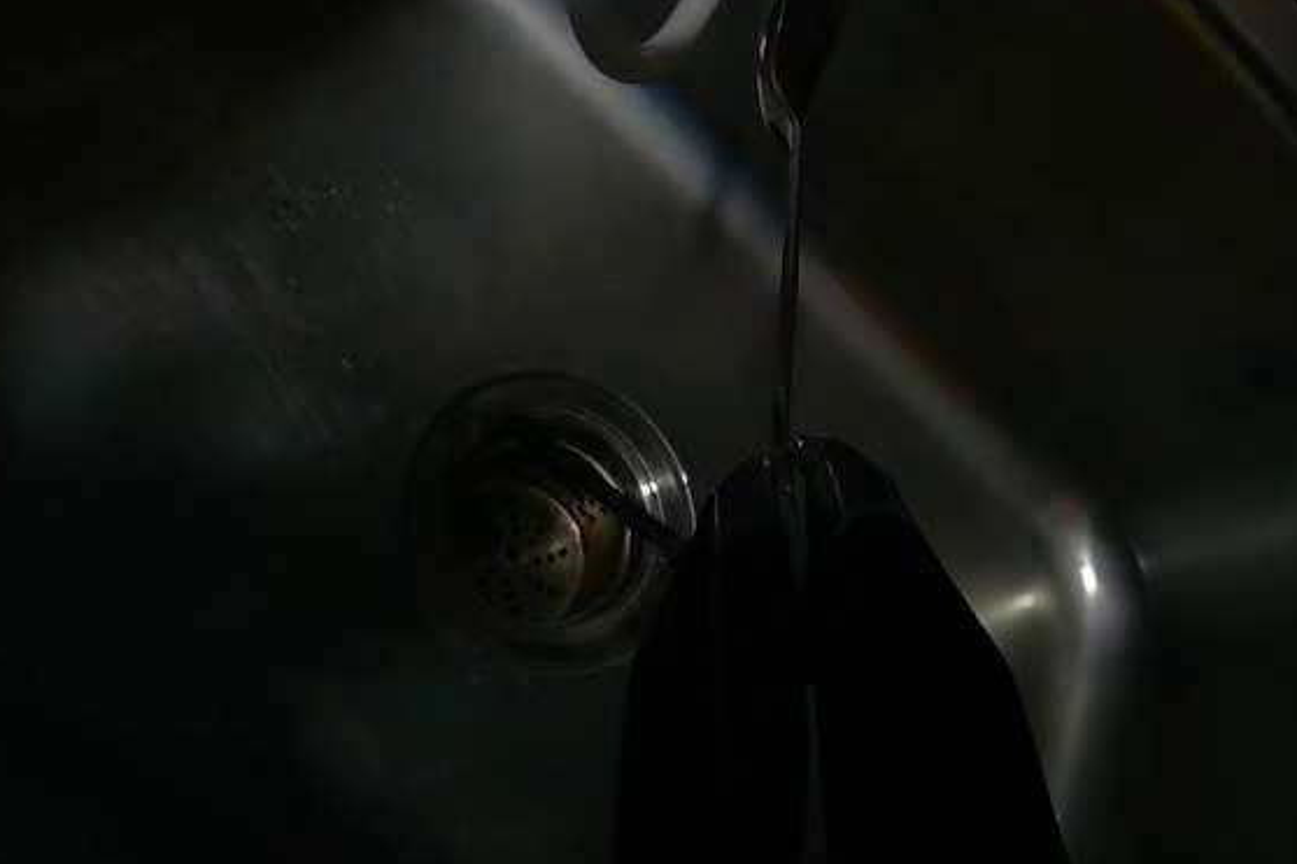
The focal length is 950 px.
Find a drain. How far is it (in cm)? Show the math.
Pixel: (553, 511)
Edge pixels: (482, 635), (603, 389)
Size in the image = sqrt((603 - 482)^2 + (635 - 389)^2) = 274 px
Actual size: about 9.7 cm
Distance from the camera = focal length * actual size / size in the image = 950 * 9.7 / 274 = 33.6 cm
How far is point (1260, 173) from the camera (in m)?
0.30
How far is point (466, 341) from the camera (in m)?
0.34
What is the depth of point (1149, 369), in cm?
36.3
